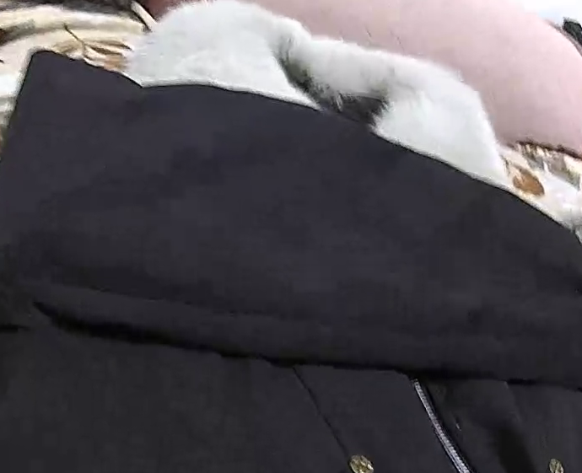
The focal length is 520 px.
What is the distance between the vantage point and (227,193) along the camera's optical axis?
225mm

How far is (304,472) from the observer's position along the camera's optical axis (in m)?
0.177

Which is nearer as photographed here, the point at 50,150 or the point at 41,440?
the point at 41,440

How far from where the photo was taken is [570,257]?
31.1cm

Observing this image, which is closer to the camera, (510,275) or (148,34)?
(510,275)

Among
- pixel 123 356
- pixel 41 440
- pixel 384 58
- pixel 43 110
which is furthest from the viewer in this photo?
pixel 384 58

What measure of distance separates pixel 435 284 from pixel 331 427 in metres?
0.086

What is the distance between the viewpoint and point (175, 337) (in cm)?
20.6

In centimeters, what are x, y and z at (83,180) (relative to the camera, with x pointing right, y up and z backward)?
(-9.2, 2.8, -22.3)

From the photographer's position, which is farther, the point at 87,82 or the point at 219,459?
the point at 87,82

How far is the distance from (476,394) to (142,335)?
0.178m

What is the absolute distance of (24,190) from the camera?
21.9 cm

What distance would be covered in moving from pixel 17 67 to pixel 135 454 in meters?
0.432

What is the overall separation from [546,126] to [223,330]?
0.758 m

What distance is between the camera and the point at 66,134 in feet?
0.816

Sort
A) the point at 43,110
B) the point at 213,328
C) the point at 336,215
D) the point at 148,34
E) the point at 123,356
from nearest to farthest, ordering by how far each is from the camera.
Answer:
the point at 123,356 → the point at 213,328 → the point at 336,215 → the point at 43,110 → the point at 148,34

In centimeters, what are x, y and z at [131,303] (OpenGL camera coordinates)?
(-6.5, -2.7, -20.5)

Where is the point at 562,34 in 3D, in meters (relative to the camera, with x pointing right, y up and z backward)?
(0.522, 0.409, -0.841)

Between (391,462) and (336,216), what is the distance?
0.109 m

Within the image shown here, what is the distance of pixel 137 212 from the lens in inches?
8.36

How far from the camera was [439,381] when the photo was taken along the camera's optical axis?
263 mm

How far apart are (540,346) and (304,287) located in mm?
148

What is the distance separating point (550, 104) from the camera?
2.506ft
